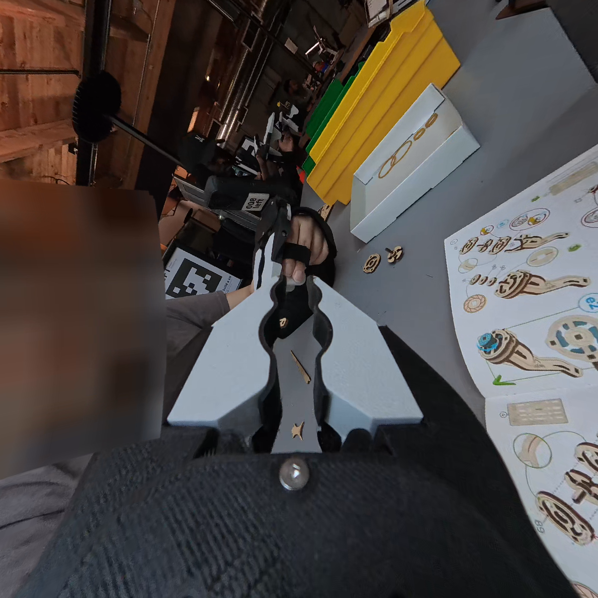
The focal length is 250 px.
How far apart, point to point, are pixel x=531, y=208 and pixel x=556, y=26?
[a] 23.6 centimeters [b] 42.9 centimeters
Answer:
a
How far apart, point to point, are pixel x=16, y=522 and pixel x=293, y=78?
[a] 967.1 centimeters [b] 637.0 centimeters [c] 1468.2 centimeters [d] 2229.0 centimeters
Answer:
b
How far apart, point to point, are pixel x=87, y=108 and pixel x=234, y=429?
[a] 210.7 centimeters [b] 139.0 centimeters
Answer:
a
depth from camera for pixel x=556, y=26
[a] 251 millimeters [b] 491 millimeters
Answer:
a
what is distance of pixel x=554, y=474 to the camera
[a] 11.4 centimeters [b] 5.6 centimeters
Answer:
a
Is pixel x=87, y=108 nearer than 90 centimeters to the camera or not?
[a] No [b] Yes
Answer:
a
